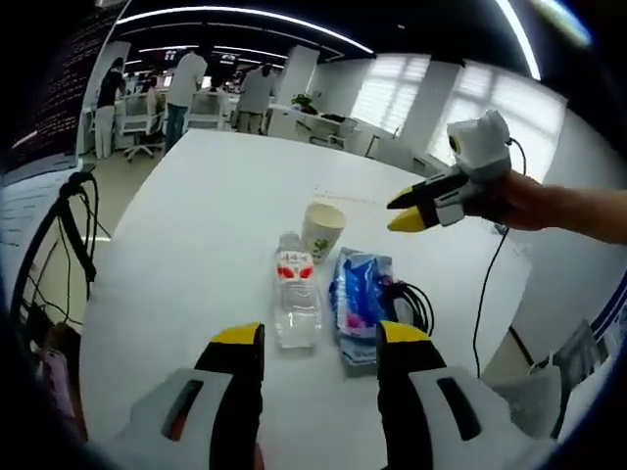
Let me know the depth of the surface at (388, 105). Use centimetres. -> approximately 338.8 cm
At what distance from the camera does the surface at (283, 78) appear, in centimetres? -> approximately 467.9 cm
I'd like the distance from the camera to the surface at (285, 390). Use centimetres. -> approximately 17.5 cm
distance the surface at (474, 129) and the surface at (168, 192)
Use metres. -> approximately 0.550 m
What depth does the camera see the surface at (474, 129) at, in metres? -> approximately 0.156 m
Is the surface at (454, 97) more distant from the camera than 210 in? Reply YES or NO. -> NO
